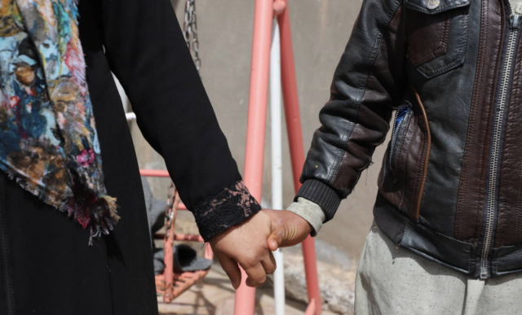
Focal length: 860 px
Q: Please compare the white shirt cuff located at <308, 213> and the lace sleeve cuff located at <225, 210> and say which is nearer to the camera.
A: the lace sleeve cuff
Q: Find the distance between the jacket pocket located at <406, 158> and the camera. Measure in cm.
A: roughly 125.0 centimetres
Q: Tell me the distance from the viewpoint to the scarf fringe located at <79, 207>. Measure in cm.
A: roughly 104.8 centimetres
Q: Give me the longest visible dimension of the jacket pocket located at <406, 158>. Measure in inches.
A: roughly 7.0 inches
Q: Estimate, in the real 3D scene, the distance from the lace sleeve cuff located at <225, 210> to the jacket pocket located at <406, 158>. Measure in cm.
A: roughly 29.9 centimetres
